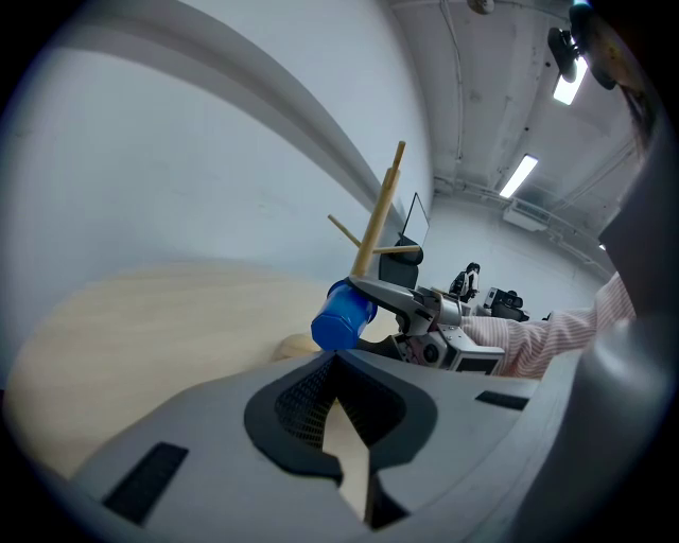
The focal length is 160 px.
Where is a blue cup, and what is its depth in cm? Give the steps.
Location: (345, 314)
Endpoints: (321, 307), (361, 332)
Size in pixels = √((361 - 321)² + (332 - 307)²) = 47 px
Actual size ≈ 4.7 cm
Distance from the camera = focal length · actual size / size in pixels = 160 · 4.7 / 47 = 16.0 cm
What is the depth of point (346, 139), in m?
0.696
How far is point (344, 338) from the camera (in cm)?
14.5
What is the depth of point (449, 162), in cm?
230.8
